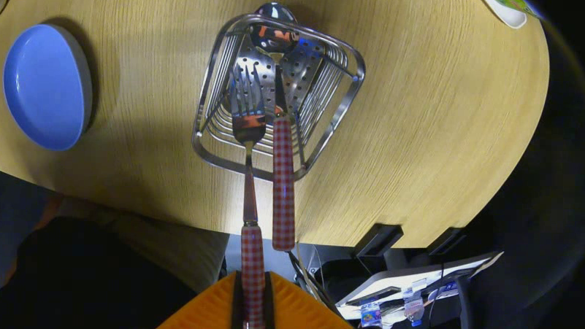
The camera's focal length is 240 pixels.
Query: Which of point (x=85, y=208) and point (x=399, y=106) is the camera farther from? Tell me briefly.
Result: That would be point (x=85, y=208).
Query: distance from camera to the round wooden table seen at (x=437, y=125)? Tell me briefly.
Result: Close to 22.3 cm.
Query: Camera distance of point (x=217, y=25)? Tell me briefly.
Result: About 16.7 cm.
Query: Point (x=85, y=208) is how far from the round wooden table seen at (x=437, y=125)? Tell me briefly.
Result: ~55.1 cm
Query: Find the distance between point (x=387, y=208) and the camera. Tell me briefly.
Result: Looks like 30.3 cm.
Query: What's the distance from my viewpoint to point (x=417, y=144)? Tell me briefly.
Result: Approximately 23.9 cm.
